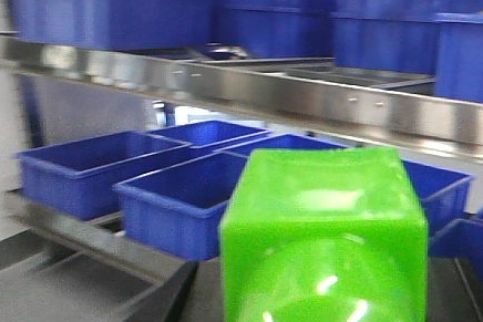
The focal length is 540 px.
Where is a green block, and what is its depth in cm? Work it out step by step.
Location: (324, 230)
Edge pixels: (223, 288), (427, 288)
Size in the image = 427 - 223 = 204 px
Real size ≈ 3.4 cm
Distance from the camera = focal length · real size / size in the image = 540 · 3.4 / 204 = 9.0 cm
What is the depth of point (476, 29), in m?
0.936
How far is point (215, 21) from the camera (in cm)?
176.1
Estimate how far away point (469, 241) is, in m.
1.489
